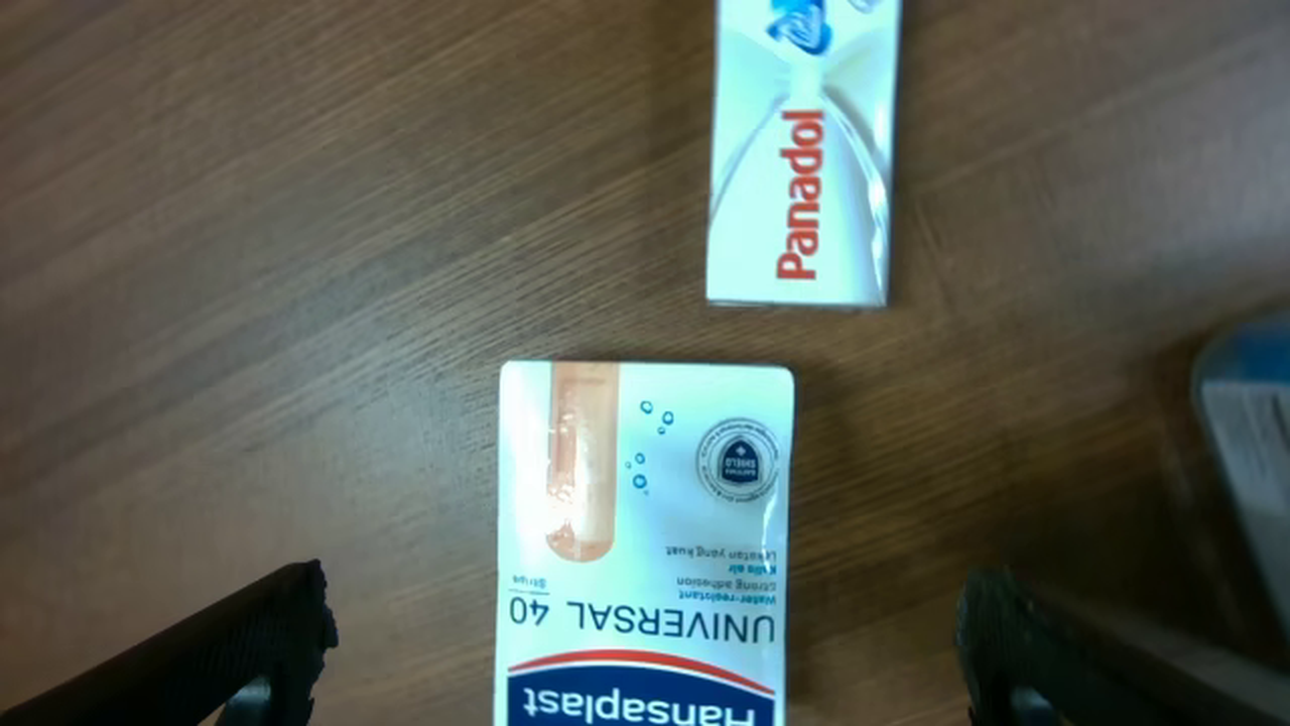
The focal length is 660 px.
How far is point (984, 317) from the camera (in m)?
0.199
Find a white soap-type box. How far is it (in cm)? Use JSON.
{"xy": [809, 51], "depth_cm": 18.2}
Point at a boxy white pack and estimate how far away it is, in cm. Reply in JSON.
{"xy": [641, 444], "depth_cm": 17.6}
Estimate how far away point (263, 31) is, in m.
0.229
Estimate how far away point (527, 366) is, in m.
0.181
